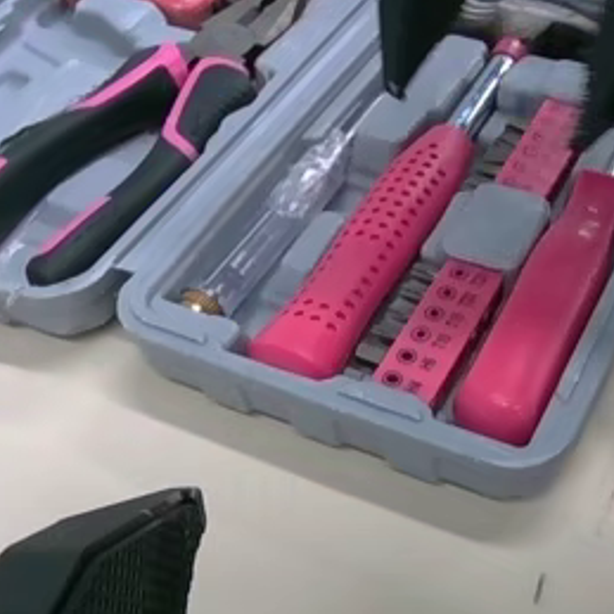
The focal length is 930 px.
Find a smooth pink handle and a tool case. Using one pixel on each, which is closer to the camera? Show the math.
Smooth pink handle: at (510, 380), depth ≈ 21.8 cm
Tool case: at (5, 53), depth ≈ 32.1 cm
Comparison: 21.8 < 32.1
Closer: smooth pink handle
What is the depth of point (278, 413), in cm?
22.6
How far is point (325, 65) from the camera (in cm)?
30.0
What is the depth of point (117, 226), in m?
0.25
